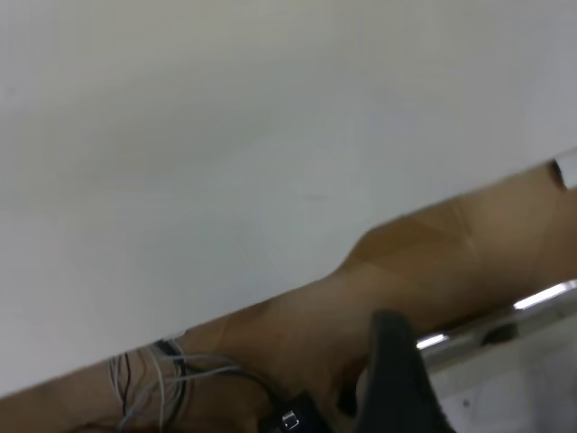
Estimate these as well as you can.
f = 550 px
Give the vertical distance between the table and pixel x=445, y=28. It's 0.000 meters up.
